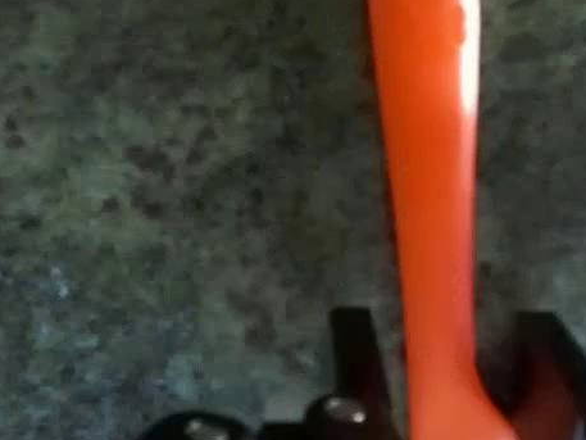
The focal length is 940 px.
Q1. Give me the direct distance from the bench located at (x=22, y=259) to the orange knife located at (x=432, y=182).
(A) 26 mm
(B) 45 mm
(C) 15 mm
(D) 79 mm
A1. (D) 79 mm

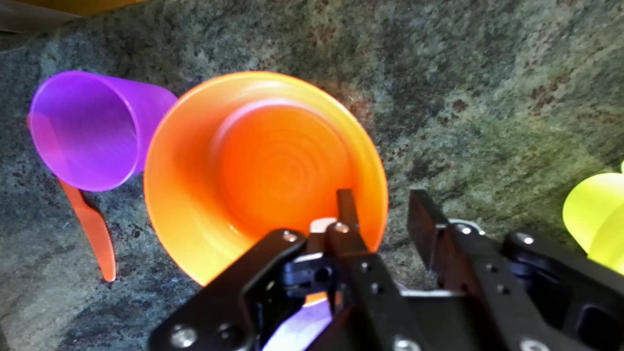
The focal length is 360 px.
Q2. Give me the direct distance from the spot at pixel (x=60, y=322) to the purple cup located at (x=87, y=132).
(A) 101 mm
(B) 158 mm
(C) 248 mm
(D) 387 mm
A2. (C) 248 mm

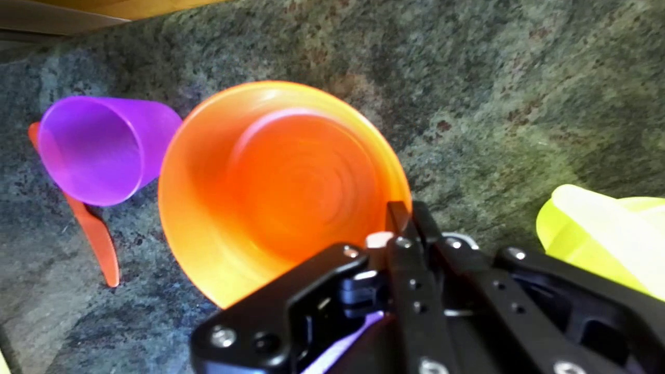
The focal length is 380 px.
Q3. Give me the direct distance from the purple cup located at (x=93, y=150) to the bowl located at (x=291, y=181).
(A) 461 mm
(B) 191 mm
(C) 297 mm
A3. (B) 191 mm

